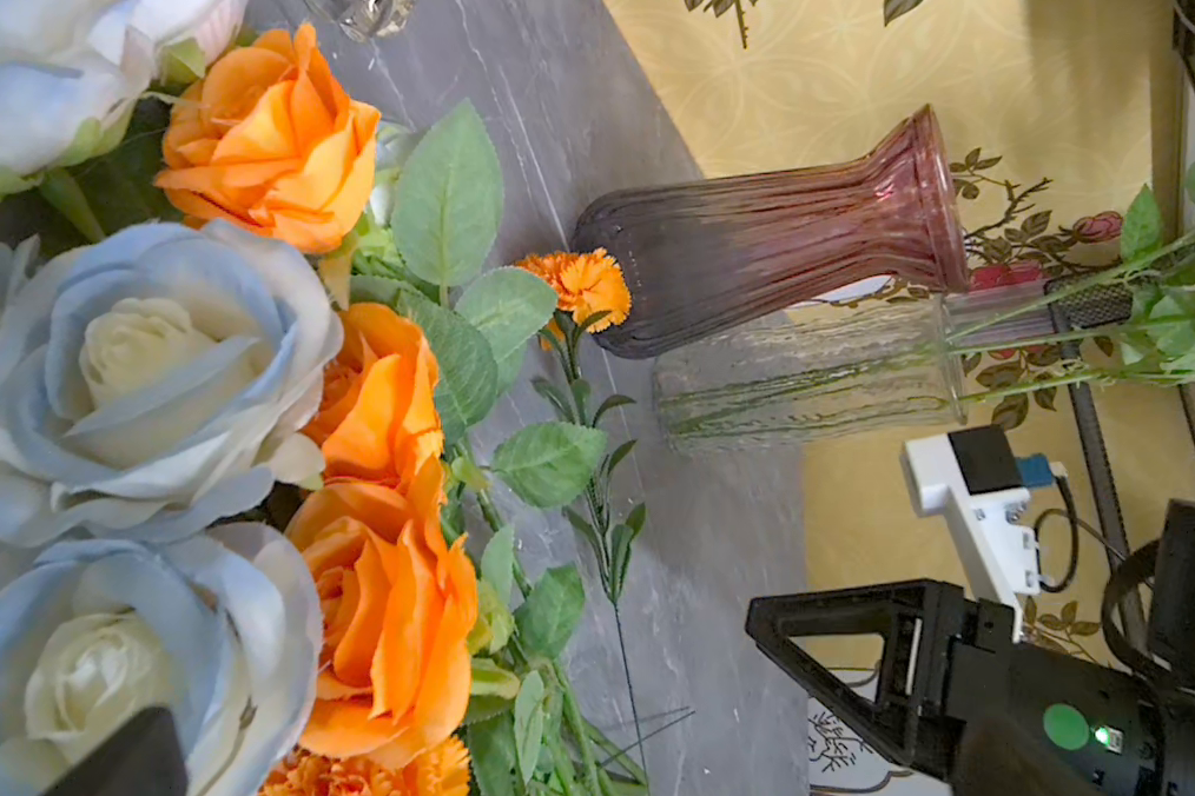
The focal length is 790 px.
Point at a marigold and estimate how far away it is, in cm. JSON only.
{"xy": [579, 273], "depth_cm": 42.2}
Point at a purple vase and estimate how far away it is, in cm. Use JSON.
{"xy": [728, 249], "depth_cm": 45.8}
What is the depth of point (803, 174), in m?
0.45
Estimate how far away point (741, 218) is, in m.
0.45
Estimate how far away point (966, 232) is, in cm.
83.9
